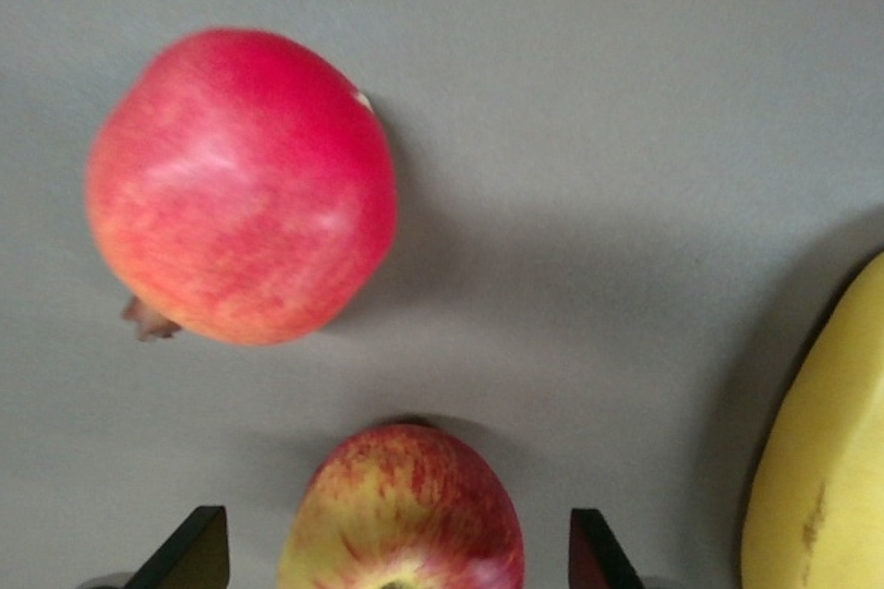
> An arrow drawn on the photo from the banana near (827, 510) to the apple near (402, 568) points which way horizontally, right or left?
left
> Which would be the incorrect pick if the instruction was 'take the one on the left in this view', the banana near (827, 510) or the apple near (402, 568)?
the banana
